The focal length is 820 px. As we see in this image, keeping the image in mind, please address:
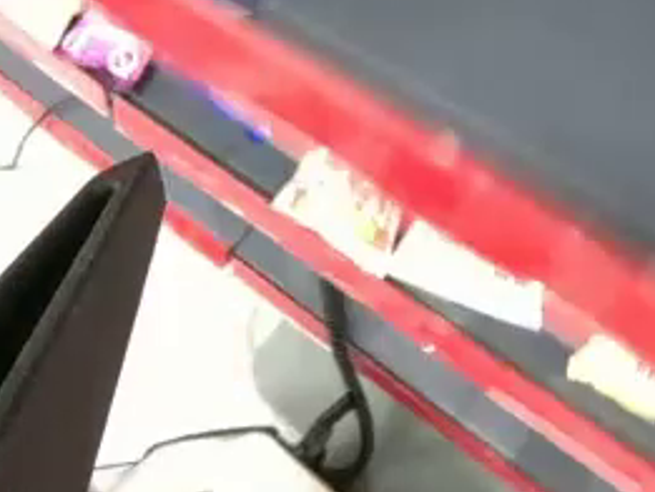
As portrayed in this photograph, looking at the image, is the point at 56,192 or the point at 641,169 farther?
the point at 56,192

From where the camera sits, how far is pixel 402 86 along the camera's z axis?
283mm

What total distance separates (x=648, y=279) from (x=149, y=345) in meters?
1.143

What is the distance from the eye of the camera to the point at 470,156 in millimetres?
269

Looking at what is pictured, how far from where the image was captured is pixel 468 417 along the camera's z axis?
1054 mm

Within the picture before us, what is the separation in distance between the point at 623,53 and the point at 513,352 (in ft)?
1.370

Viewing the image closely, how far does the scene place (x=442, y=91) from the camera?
278 millimetres

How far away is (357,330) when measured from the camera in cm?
113.4

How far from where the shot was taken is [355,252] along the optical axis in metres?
0.717

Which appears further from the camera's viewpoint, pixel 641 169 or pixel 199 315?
pixel 199 315

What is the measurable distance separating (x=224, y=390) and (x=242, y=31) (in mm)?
984

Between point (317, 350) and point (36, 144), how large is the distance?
25.72 inches

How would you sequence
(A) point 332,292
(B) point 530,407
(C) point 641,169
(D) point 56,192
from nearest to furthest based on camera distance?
(C) point 641,169, (B) point 530,407, (A) point 332,292, (D) point 56,192

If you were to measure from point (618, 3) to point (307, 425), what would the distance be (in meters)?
0.980

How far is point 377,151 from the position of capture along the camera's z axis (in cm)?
29.8

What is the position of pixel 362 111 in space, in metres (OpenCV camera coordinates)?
(0.013, -0.048, 0.292)

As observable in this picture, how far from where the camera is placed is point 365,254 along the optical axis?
0.713 metres

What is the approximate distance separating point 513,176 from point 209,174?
574mm

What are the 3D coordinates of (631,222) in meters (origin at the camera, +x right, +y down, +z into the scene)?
(0.093, -0.007, 0.245)

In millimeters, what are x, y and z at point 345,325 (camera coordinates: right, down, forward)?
(25, 107, 1133)

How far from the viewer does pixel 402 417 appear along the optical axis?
1150 millimetres

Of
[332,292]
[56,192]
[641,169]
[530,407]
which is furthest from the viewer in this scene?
[56,192]

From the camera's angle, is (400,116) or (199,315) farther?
(199,315)
